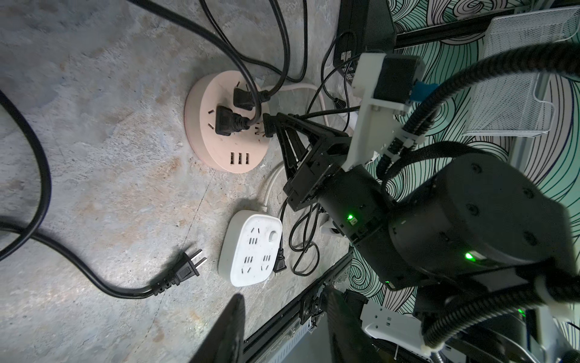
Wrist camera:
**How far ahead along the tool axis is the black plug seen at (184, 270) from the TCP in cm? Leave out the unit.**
9.9

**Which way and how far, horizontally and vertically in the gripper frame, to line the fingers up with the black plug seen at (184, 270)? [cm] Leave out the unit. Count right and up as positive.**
-11.3, -9.2

